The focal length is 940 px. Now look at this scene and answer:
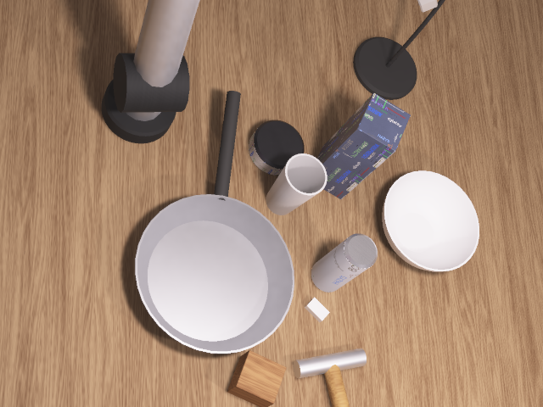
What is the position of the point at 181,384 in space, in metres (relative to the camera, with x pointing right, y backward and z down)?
(-0.127, -1.319, 0.255)

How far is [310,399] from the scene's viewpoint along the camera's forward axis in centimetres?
137.8

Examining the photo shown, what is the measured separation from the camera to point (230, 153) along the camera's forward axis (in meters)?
1.42

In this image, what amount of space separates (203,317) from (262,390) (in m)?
0.14

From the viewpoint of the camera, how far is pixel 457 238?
1.54 m

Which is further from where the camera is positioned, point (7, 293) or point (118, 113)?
point (118, 113)

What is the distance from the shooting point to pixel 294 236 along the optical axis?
1466 millimetres

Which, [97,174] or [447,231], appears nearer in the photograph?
[97,174]

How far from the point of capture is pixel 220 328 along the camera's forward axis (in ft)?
4.48

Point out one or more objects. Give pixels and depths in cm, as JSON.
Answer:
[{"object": "bowl", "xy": [430, 221], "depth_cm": 155.8}, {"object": "block", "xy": [256, 379], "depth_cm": 131.4}]

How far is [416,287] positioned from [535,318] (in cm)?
22.5

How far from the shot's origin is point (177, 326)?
1344 millimetres

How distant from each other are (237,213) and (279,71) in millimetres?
289

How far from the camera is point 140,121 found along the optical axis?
1406 mm

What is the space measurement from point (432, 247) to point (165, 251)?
451mm

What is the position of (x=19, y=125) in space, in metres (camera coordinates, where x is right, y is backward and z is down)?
(-0.371, -1.375, -0.114)

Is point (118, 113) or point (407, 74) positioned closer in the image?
point (118, 113)

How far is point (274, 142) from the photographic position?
1.47 m
